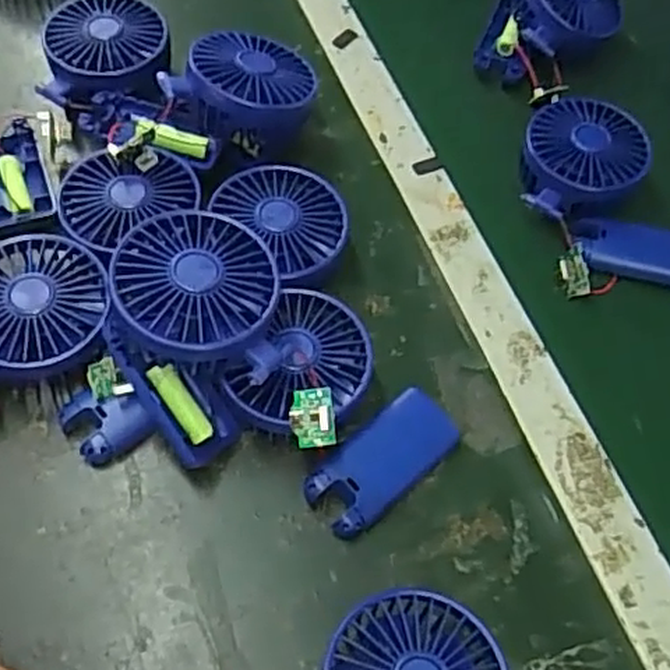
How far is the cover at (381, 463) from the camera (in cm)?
45.1
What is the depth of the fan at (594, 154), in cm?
57.3
